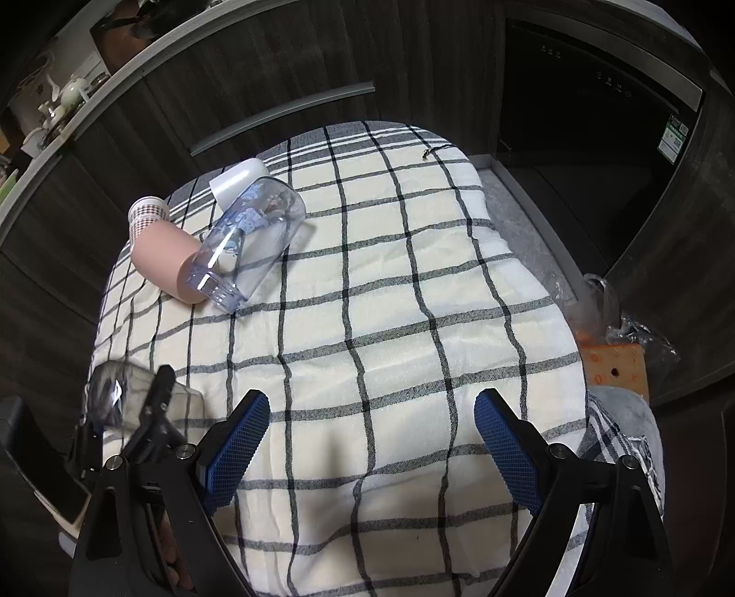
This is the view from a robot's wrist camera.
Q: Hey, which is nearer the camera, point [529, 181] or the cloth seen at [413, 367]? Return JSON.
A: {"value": "cloth seen at [413, 367]"}
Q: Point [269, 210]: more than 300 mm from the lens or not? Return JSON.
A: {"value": false}
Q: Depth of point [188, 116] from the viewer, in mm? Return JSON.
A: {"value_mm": 536}
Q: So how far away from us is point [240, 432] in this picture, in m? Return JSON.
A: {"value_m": 0.083}
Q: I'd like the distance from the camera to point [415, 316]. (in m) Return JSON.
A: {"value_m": 0.218}
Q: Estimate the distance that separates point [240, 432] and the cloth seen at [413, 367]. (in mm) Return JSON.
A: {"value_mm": 140}
